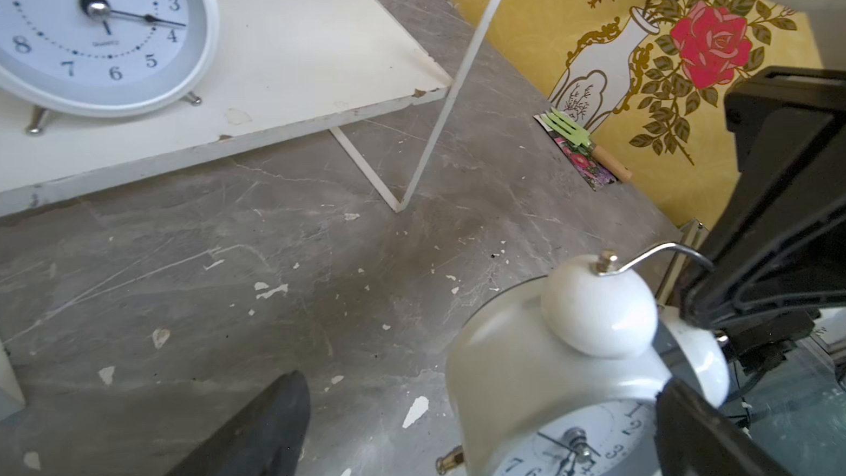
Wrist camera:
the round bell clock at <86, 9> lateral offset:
left by 13 centimeters
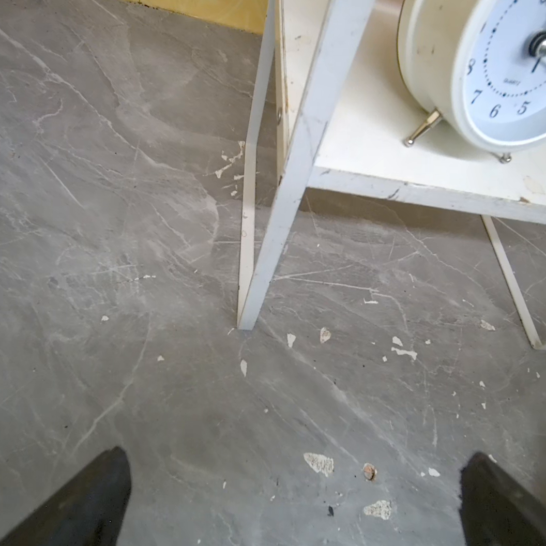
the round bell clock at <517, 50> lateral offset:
right by 9 centimeters
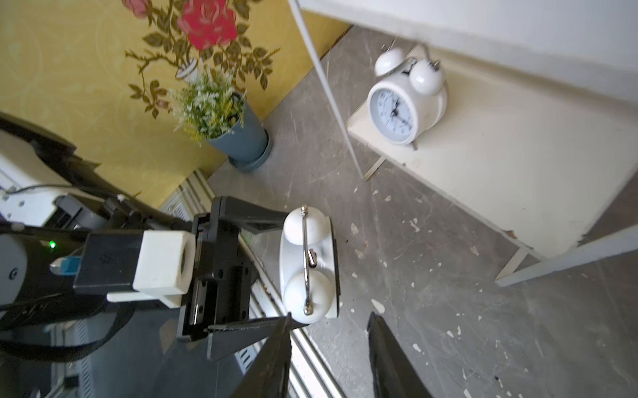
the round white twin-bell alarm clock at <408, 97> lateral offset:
right by 8 centimeters
